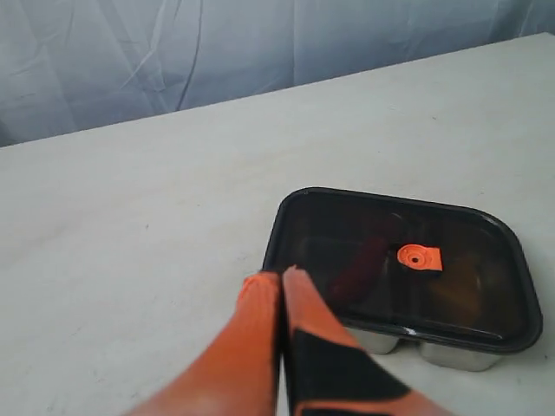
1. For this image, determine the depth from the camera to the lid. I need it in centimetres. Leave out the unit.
37.3
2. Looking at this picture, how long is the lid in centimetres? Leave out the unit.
23.0
